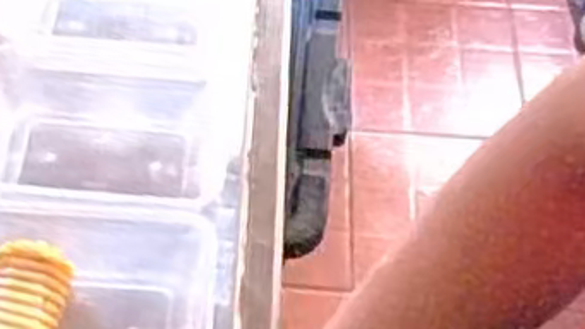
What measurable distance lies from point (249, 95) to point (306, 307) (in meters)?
0.880

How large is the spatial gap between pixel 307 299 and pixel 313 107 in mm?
523

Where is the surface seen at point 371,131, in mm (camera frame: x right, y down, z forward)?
(136, -60, 1761)

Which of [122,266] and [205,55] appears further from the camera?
[205,55]

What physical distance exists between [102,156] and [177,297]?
0.120m

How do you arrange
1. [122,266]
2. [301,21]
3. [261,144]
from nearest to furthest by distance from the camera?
[122,266] → [261,144] → [301,21]

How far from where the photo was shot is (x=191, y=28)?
0.750m

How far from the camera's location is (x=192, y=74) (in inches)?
28.71

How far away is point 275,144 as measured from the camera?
27.85 inches

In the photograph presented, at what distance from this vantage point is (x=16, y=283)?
1.937ft

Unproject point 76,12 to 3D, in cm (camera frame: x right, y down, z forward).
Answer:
(-16.9, -11.9, 75.1)

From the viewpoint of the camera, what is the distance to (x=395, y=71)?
6.004 feet

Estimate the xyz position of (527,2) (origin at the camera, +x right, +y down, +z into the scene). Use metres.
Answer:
(0.437, -0.306, 1.904)

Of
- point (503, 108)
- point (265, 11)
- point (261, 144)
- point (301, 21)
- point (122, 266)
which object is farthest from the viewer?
point (503, 108)

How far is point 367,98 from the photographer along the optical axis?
179.5cm

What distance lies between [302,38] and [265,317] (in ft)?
1.863

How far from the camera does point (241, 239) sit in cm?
65.8

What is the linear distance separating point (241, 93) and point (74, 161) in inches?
5.29

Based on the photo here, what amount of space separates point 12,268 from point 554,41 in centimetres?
146.1

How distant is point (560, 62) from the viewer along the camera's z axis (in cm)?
186.9

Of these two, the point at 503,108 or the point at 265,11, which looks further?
the point at 503,108

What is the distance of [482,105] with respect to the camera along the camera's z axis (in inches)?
71.20

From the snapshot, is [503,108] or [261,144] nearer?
[261,144]
